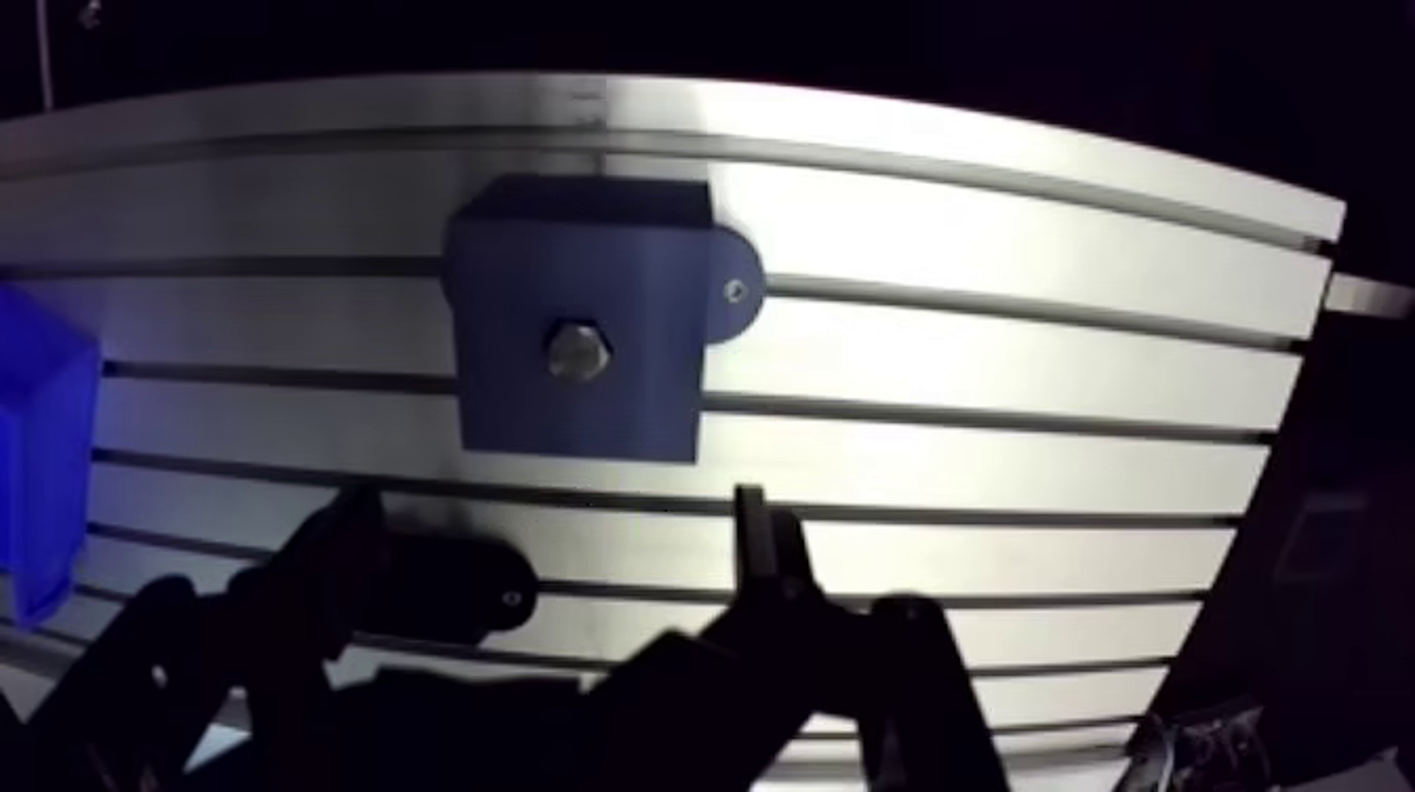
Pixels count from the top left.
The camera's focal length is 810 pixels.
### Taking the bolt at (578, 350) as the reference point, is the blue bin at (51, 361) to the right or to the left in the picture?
left

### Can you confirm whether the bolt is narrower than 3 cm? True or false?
true

